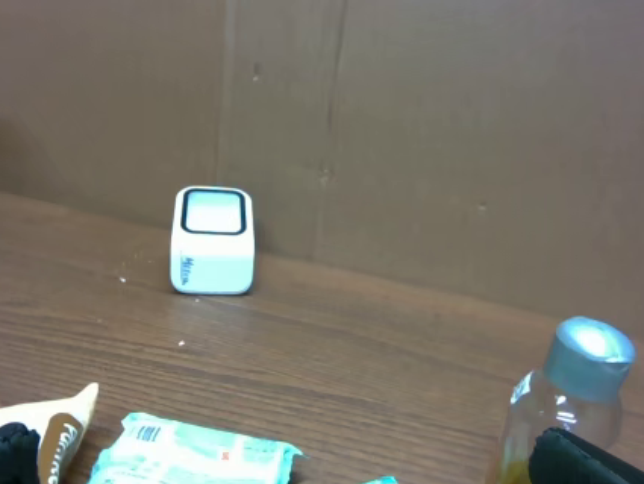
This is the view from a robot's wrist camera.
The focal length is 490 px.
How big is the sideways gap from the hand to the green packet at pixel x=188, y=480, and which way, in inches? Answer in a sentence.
The side-to-side move that centers the gripper on the green packet at pixel x=188, y=480 is 2.5 in left.
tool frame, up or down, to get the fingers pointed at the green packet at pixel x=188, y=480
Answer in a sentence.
In the tool frame, pointing straight at the green packet at pixel x=188, y=480 requires the gripper to move down.
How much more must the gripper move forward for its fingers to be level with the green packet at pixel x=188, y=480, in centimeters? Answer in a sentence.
Along where the gripper points, the separation between its tips and the green packet at pixel x=188, y=480 is 13.7 cm.
